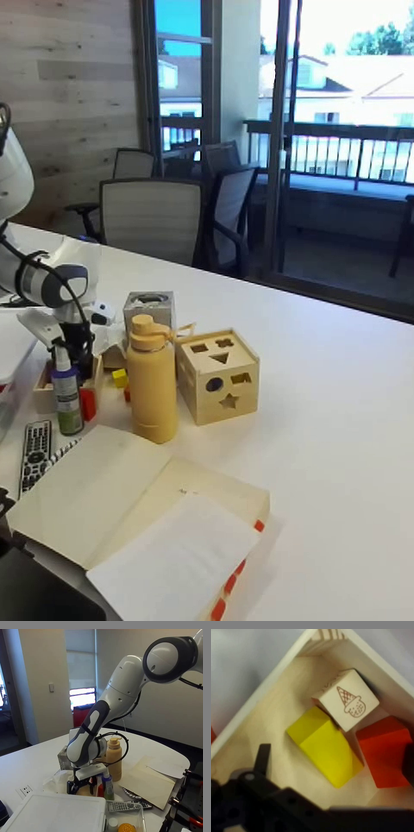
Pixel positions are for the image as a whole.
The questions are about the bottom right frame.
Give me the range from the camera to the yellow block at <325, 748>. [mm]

Somewhere near 163 mm.

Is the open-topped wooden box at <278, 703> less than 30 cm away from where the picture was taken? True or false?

true

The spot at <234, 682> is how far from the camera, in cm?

Roughly 16.8 cm from the viewpoint.

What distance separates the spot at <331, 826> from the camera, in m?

I'd estimate 0.077 m.

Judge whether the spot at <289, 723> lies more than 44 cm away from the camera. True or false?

false

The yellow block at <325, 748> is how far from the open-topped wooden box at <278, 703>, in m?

Best guess: 0.047 m.

